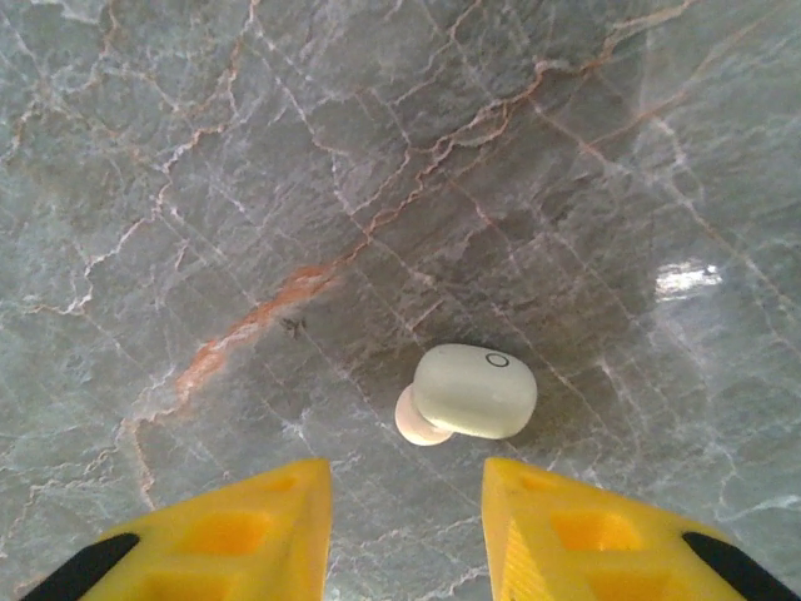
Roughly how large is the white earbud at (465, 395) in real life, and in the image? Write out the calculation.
Physical size ≈ 2.7 cm
Edges: (401, 395), (536, 395)
Size in the image = 536 - 401 = 135 px
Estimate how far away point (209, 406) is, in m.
0.114
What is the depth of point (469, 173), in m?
0.078
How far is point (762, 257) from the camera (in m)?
0.074
